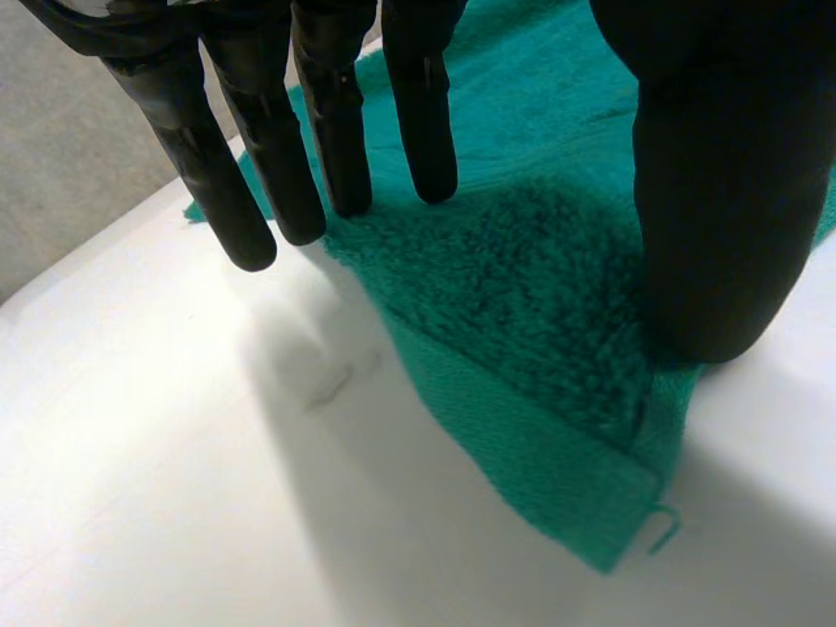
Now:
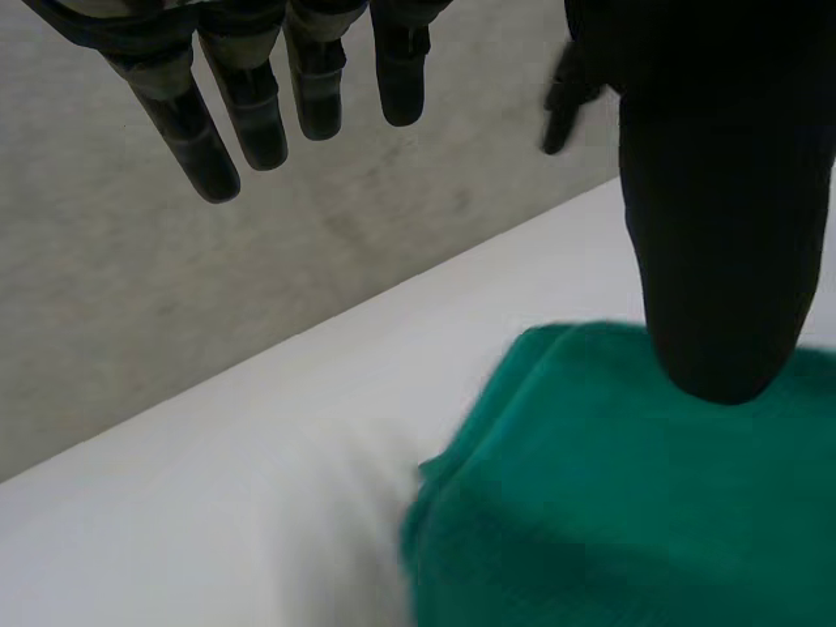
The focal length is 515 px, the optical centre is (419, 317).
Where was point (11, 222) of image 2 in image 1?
out of view
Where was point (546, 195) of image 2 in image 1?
out of view
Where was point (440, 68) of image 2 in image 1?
out of view
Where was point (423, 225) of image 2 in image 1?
out of view
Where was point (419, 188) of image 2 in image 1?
out of view
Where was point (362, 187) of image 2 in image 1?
out of view
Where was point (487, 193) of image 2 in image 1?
out of view
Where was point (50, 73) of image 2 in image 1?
out of view
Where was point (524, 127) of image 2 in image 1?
out of view
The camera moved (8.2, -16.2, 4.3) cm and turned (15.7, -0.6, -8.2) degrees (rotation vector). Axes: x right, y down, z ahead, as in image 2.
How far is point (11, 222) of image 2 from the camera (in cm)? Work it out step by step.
Match in image 1: out of view, so can't triangulate
Depth ≈ 53.6 cm
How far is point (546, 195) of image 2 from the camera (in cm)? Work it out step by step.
Match in image 1: out of view, so can't triangulate
Depth ≈ 80.3 cm
